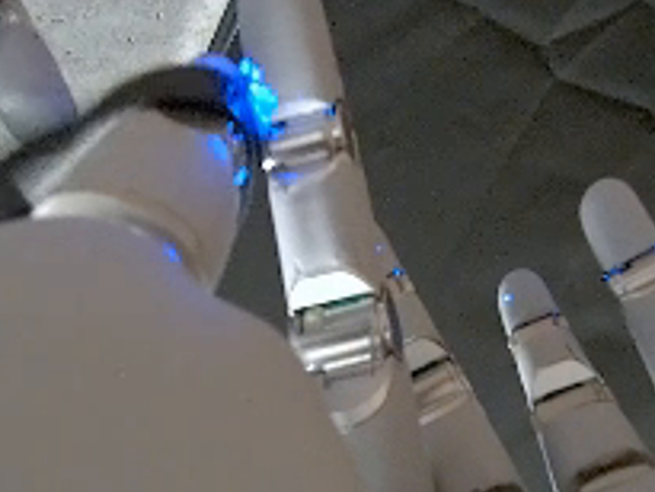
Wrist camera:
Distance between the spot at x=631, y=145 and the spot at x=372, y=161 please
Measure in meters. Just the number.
0.241
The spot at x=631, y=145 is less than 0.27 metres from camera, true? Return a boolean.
false
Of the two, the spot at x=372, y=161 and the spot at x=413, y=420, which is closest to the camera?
spot at x=413, y=420
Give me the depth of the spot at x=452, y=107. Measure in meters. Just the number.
0.645
